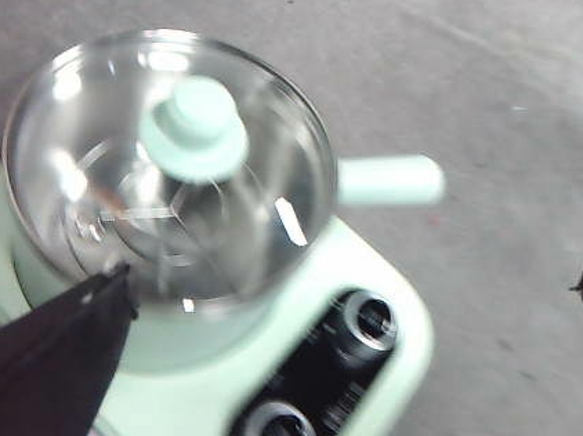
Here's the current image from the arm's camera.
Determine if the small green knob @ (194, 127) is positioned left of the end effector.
Yes
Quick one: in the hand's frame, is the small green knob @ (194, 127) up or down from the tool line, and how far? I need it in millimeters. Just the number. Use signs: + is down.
26
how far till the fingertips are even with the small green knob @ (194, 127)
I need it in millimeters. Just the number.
155
